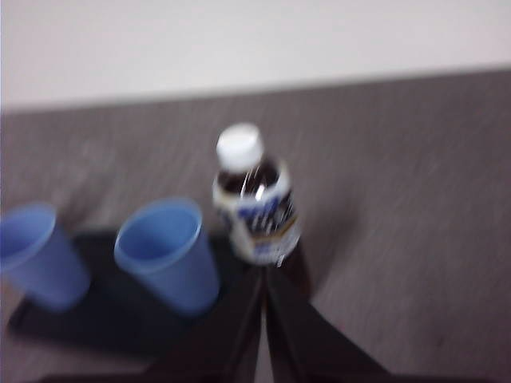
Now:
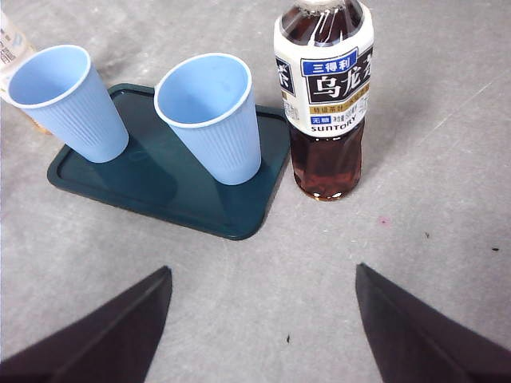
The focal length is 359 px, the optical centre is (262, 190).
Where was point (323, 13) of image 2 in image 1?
[248, 171]
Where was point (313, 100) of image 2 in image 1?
[251, 237]
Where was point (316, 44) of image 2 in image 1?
[246, 194]
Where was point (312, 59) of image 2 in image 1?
[244, 206]
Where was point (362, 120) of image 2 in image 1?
[297, 245]
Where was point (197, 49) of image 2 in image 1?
[155, 193]
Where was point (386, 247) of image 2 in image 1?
hidden
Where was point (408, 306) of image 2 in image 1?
on the gripper
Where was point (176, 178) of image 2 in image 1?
[138, 318]
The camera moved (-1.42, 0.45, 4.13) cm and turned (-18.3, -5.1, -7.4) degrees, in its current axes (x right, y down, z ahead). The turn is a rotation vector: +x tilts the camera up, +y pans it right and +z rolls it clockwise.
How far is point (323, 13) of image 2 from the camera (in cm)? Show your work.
Same point in image 1: (248, 171)
Lens distortion: small
Without the rotation = (248, 171) rotated by (18.3, 5.1, 7.4) degrees = (291, 50)
Parallax in y = 50 − 13 = 37 px
Pixels from centre = 50 − 190 = -140 px
Depth = (focal length × move down − pixels from centre × move ahead) / parallax = (359 × 0.45 − (-140) × 4.13) / 37 = (161.55 − (-578.2)) / 37 = 739.75 / 37 = 20.0 cm
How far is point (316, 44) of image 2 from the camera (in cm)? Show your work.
Same point in image 1: (246, 194)
Lens distortion: small
Without the rotation = (246, 194) rotated by (18.3, 5.1, 7.4) degrees = (285, 76)
Parallax in y = 76 − 44 = 32 px
Pixels from centre = 76 − 190 = -114 px
Depth = (focal length × move down − pixels from centre × move ahead) / parallax = (359 × 0.45 − (-114) × 4.13) / 32 = (161.55 − (-470.82)) / 32 = 632.37 / 32 = 19.8 cm
